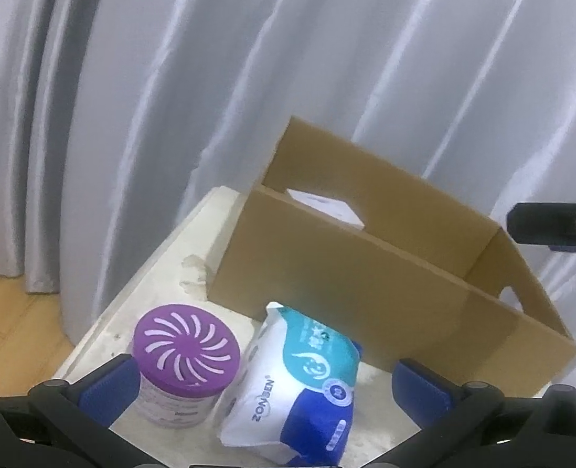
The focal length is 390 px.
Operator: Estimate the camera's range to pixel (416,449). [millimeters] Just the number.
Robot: 67
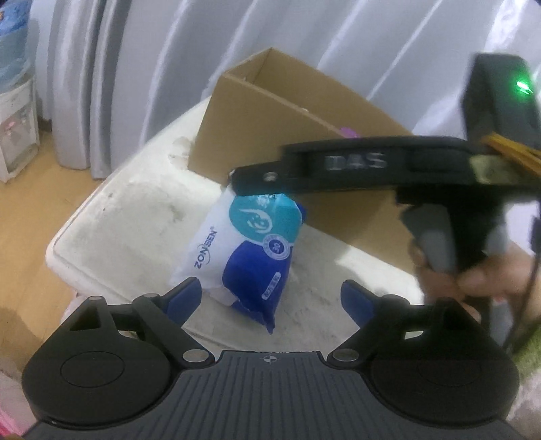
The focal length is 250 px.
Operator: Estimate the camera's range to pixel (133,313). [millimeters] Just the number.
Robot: 85
